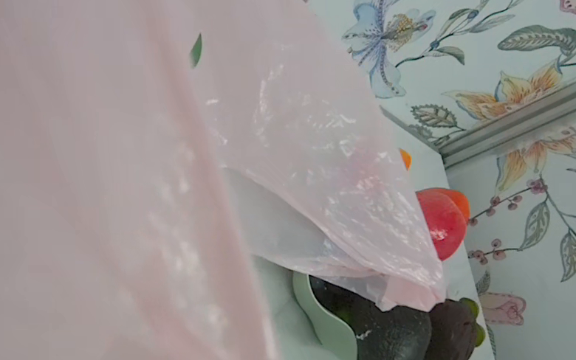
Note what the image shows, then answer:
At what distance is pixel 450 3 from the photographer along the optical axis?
2.202 feet

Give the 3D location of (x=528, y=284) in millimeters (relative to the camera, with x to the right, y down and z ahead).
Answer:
(348, 149, 801)

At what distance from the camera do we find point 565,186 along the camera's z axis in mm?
811

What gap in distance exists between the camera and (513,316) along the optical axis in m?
0.800

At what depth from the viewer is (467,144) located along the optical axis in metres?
0.901

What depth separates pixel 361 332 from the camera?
358mm

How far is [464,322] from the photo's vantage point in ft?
1.468

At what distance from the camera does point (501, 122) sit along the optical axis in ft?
2.860

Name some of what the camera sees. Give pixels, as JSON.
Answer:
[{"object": "dish", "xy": [314, 310]}]

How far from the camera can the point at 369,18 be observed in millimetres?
671
